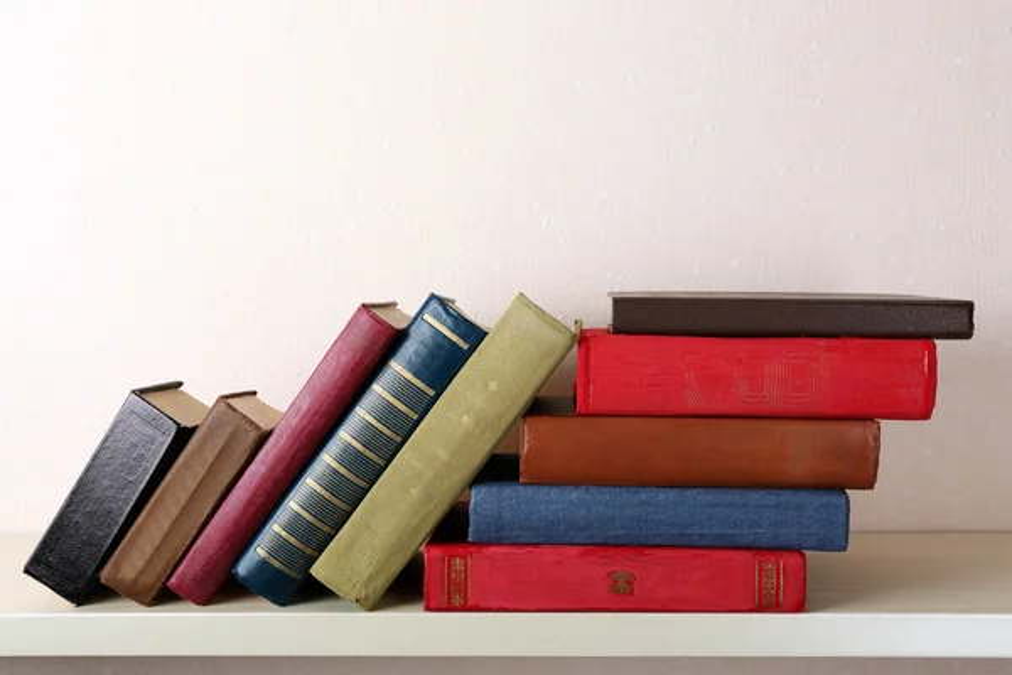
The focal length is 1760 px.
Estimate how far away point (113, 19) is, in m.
1.15
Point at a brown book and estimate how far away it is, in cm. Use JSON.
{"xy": [695, 453], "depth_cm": 95.3}
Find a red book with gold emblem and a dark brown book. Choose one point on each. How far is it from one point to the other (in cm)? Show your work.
Red book with gold emblem: pixel (614, 577), depth: about 95.3 cm
Dark brown book: pixel (790, 316), depth: about 95.5 cm
Gap across the image: about 17.0 cm
Depth gap = 95.5 - 95.3 = 0.2 cm
Straight-line distance = sqrt(gap across the image^2 + depth gap^2) = sqrt(17.0^2 + 0.2^2) = 17.0 cm
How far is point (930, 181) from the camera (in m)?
1.15
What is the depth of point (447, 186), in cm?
115.2
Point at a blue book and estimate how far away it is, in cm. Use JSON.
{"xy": [660, 517], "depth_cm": 95.3}
